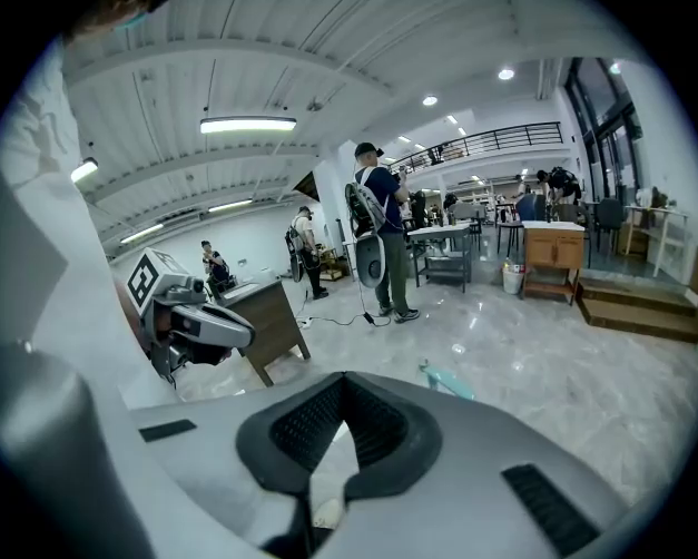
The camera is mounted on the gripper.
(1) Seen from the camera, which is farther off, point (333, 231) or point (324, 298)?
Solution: Point (333, 231)
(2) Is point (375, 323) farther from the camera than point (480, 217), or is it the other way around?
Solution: Point (480, 217)
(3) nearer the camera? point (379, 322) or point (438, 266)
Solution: Point (379, 322)
